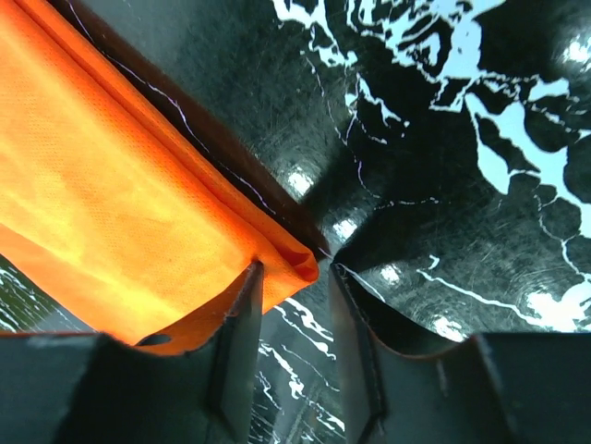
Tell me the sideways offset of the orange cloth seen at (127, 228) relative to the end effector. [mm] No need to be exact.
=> left by 81 millimeters
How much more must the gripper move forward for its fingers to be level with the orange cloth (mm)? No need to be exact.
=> 30 millimeters
